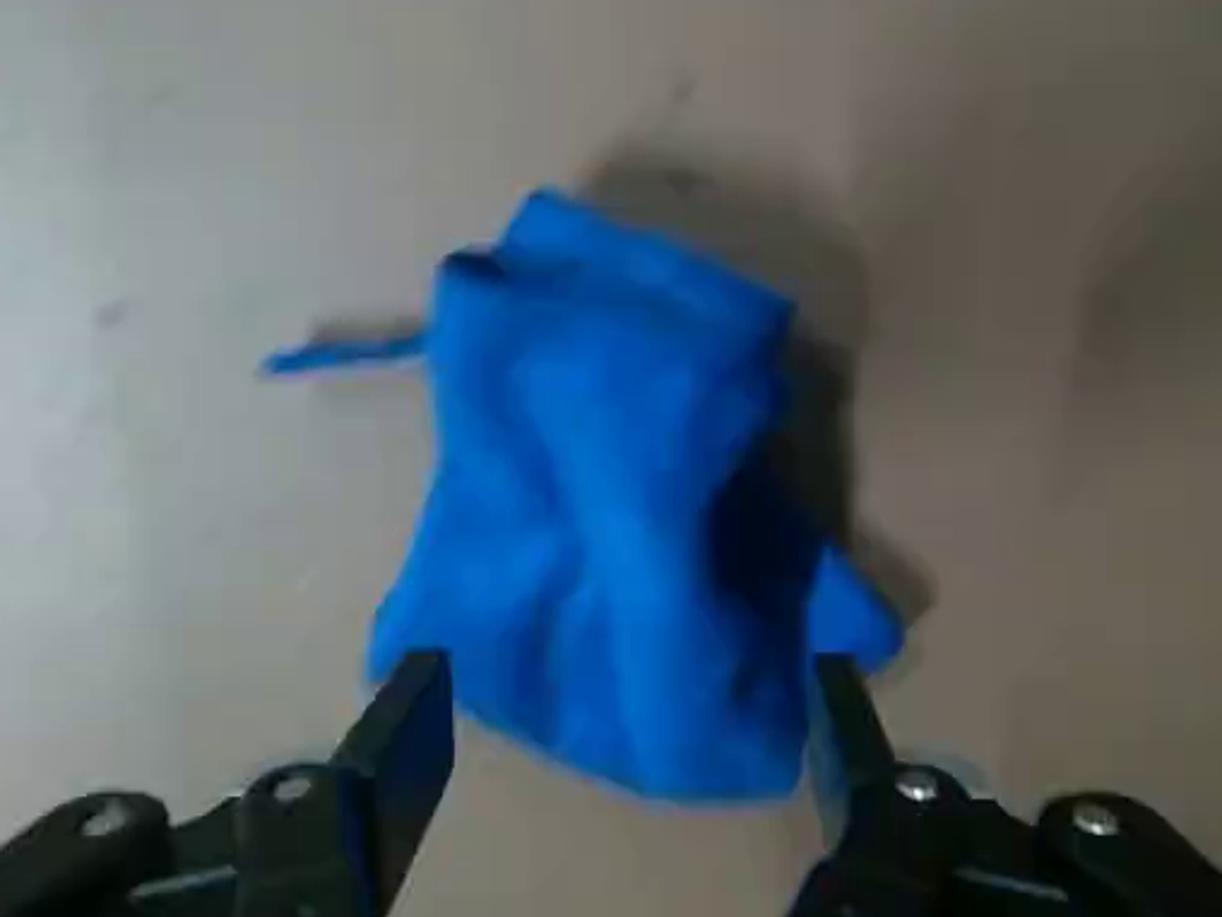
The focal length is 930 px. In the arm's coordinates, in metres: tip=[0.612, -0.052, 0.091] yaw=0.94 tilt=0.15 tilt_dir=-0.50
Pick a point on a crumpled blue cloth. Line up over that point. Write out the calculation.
Crumpled blue cloth: pixel (609, 523)
Spot straight below the gripper: (643, 553)
Offset right in the picture ≈ -0.007 m
Offset up in the picture ≈ 0.006 m
Picture right, in the arm's axes = (cos(yaw), sin(yaw)) = (cos(0.94), sin(0.94)) = (0.590, 0.808)
Picture up, in the arm's axes = (-sin(yaw), cos(yaw)) = (-0.808, 0.590)
Move = offset right · picture right + offset up · picture up = -0.007 · (0.590, 0.808) + 0.006 · (-0.808, 0.590) = (-0.009, -0.002) m
Goal = tip + move = (0.612, -0.052) + (-0.009, -0.002) = (0.603, -0.054) m
Distance to move = √((-0.009)² + (-0.002)²) = 0.009 m
Lined up before the move (within 0.02 m)? 0.009 < 0.02, so yes
